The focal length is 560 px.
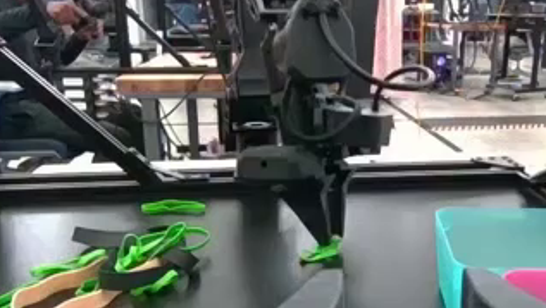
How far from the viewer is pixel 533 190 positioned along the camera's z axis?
0.718 meters

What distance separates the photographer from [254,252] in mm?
559

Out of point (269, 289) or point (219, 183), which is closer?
point (269, 289)

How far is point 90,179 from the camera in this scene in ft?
2.430

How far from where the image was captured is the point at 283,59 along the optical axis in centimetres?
47.3

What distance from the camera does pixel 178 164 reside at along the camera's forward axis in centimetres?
80.0

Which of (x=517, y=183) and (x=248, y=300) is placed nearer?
(x=248, y=300)

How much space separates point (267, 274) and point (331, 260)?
2.61 inches

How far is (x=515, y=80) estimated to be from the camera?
4.852 meters

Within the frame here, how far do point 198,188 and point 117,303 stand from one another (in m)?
0.277

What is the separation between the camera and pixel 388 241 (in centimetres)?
57.3

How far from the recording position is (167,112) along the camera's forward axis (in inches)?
70.83

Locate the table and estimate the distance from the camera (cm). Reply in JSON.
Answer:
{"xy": [386, 291], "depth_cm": 46.6}

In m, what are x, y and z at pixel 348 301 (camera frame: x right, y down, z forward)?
(0.063, 0.122, 0.453)

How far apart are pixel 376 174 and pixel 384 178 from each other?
14 millimetres

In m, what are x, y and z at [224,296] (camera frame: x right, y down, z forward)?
(-0.040, 0.120, 0.471)

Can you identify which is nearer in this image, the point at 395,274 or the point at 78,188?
the point at 395,274

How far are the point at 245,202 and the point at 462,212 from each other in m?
0.306
